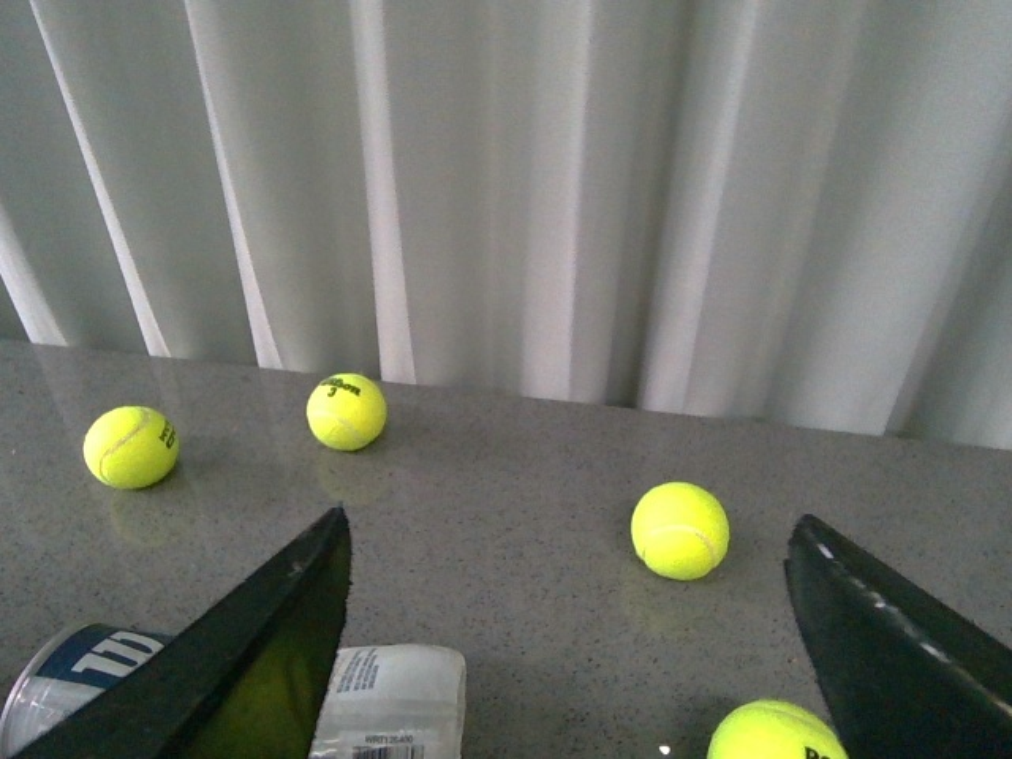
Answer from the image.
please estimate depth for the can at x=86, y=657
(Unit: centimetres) 29 centimetres
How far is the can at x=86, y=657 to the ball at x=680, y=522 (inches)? 13 inches
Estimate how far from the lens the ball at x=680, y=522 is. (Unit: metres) 0.43 metres
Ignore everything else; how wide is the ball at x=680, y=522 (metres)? 0.07 metres
